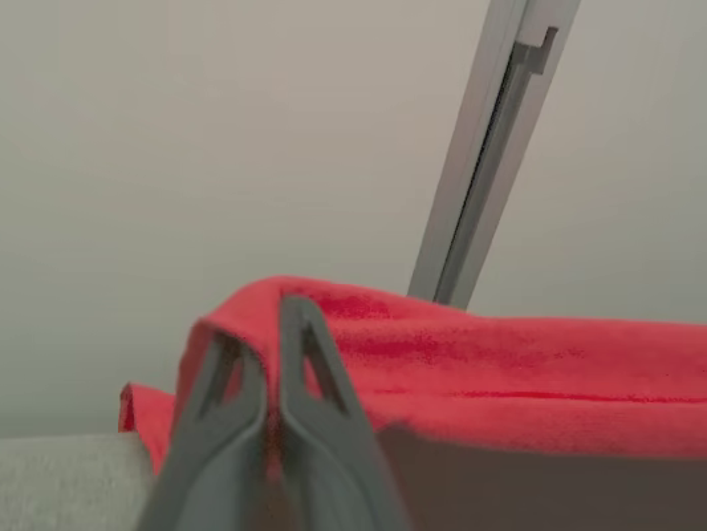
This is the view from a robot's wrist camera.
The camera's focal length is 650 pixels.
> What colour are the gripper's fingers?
Dark gray
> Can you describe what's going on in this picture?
A gripper with two gray fingers is at a bright red cloth that stretches off to the right. Behind it is a plain pale background with a slanted metallic strip, and a light gray surface shows at the lower left.
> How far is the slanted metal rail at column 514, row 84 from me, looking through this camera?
50.5 cm.
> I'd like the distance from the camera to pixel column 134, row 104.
43.7 cm.
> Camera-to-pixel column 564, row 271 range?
59.7 cm.
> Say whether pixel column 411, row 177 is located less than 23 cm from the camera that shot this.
No.
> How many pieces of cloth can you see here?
There is one piece of cloth.
